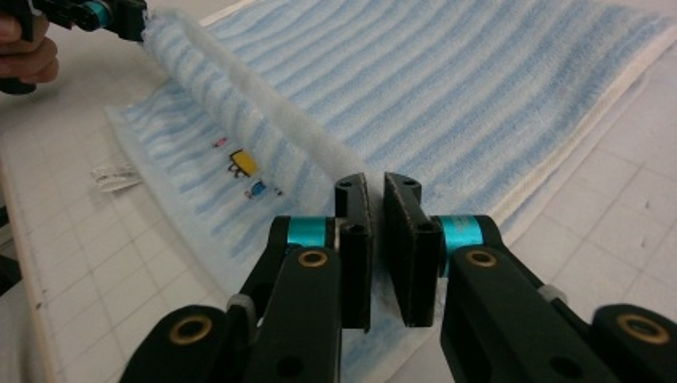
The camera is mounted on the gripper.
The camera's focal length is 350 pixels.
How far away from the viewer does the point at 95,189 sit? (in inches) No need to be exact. Maybe 8 inches.
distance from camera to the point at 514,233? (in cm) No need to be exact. 14 centimetres or so.
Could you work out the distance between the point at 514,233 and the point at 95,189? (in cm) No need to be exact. 23 centimetres or so.
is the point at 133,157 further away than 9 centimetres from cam Yes.
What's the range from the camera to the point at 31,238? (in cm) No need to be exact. Close to 20 centimetres.
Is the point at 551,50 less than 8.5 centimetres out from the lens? No.
